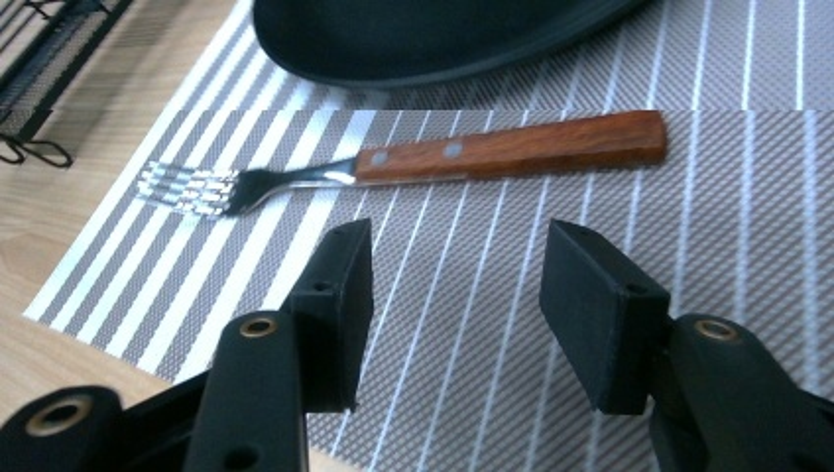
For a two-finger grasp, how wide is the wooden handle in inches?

0.6 inches

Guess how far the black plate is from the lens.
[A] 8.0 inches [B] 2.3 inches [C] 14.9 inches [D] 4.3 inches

[A]

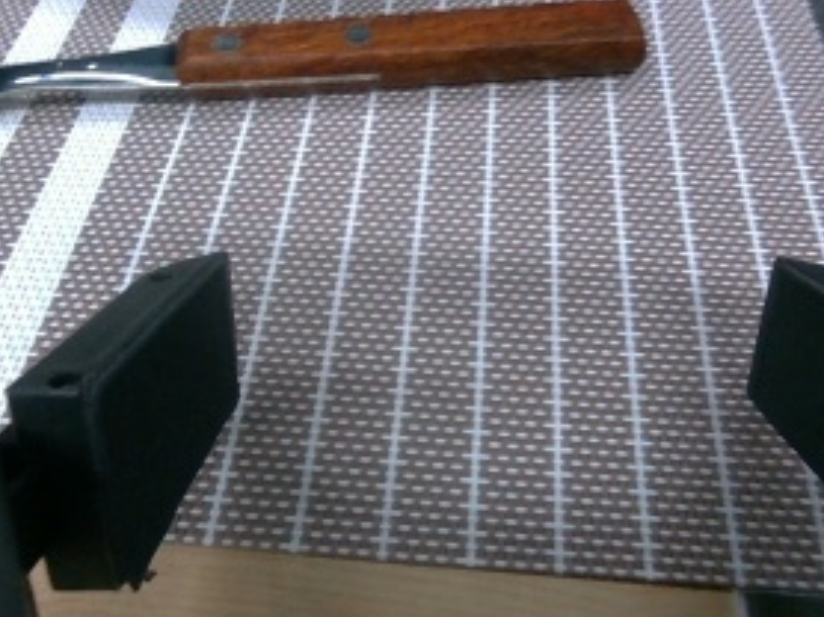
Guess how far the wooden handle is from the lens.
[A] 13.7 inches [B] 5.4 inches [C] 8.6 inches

[B]

